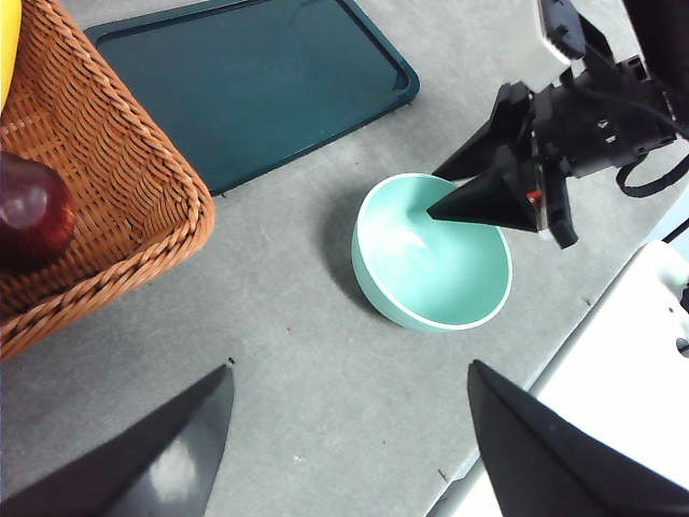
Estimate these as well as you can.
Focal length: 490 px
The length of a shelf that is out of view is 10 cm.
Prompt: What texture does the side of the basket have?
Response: The side of the basket has a woven, wicker-like texture.

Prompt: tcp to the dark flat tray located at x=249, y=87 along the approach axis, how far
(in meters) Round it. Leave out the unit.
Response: 0.33

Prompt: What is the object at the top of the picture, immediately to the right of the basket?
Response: A dark rectangular tray.

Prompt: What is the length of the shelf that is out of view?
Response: 10 cm.

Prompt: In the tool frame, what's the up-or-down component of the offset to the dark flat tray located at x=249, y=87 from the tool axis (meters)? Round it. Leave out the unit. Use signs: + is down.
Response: -0.06

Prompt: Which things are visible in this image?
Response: The image shows a woven basket holding a dark red round item and part of a yellow item, a dark tray, a mint-green bowl, a black robotic gripper, a white object and a grey surface.

